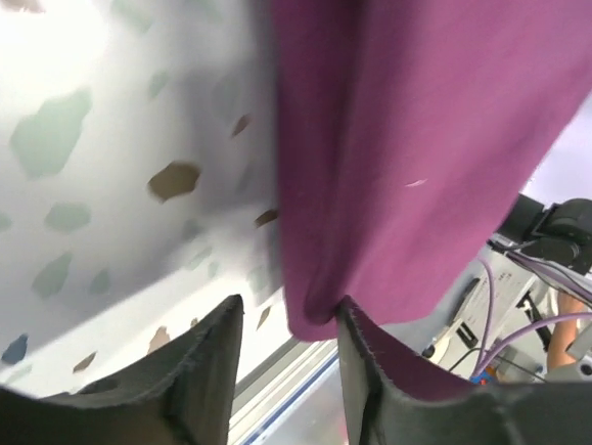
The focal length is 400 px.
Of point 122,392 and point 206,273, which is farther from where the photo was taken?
point 206,273

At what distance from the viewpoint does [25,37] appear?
86mm

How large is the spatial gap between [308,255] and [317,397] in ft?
0.95

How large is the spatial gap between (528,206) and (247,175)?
18.62 inches

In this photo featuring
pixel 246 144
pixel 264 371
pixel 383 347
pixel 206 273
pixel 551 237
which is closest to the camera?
pixel 383 347

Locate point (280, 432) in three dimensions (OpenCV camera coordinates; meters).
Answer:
(-0.015, 0.200, 0.373)

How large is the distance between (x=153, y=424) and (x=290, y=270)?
0.411ft

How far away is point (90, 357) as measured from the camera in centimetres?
14.7

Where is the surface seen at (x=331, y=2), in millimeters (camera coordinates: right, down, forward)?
(11, -65, 117)

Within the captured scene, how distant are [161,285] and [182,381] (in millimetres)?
86

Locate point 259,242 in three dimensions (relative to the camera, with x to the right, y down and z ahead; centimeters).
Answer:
(-1.7, 1.0, 18.9)

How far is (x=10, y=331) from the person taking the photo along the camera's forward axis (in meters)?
0.12

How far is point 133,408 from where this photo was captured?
0.05 metres

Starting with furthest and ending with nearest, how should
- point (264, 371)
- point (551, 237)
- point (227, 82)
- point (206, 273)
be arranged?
point (551, 237)
point (264, 371)
point (206, 273)
point (227, 82)

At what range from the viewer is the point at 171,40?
4.27 inches

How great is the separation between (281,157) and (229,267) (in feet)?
0.19

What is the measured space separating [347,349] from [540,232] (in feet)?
1.56

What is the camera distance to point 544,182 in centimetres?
75.5

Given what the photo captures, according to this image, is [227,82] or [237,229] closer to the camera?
[227,82]

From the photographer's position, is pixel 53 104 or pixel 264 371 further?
pixel 264 371

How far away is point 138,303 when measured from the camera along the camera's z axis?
0.15m

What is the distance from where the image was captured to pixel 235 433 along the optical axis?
11.48 inches

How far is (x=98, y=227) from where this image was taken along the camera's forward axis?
0.12m
